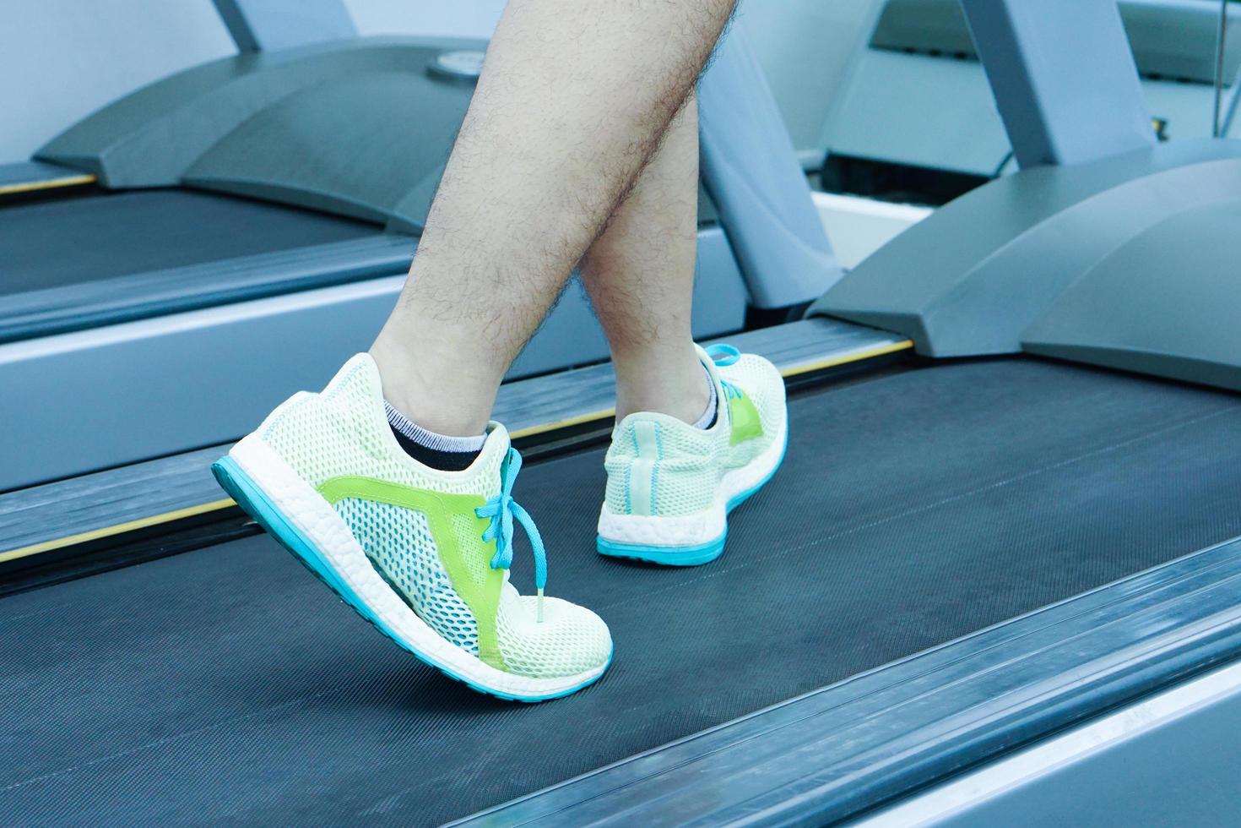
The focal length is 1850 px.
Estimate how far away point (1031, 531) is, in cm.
147.7
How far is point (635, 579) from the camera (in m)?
1.397
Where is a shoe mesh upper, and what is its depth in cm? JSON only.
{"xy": [407, 531], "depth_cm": 113.3}
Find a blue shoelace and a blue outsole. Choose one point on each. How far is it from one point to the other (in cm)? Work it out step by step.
Blue shoelace: at (504, 525), depth: about 117.6 cm
Blue outsole: at (330, 575), depth: about 111.2 cm
Gap across the image: about 10.4 cm
Depth gap = 117.6 - 111.2 = 6.4 cm
Total distance = sqrt(gap across the image^2 + depth gap^2) = sqrt(10.4^2 + 6.4^2) = 12.2 cm
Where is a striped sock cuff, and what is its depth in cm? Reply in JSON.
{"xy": [430, 434], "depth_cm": 113.7}
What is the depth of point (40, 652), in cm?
130.3
